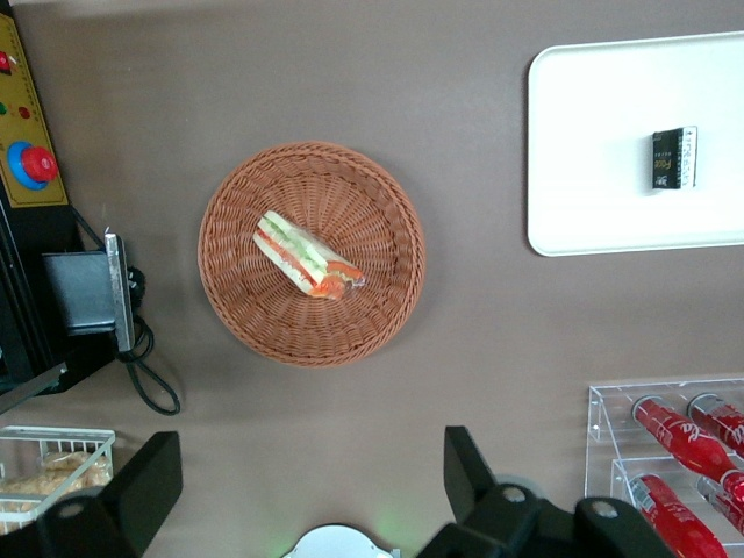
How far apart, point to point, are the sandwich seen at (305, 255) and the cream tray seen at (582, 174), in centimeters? That's roughly 38.1 centimeters.
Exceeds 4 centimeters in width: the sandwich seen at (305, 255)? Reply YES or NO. YES
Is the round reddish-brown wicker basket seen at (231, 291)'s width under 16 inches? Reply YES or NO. YES
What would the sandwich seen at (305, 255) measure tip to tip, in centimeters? Best guess, 14.4 centimeters.
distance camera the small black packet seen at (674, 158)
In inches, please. Roughly 21.5 inches from the viewpoint.
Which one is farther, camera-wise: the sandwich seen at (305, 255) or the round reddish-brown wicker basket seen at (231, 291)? The round reddish-brown wicker basket lies farther out.
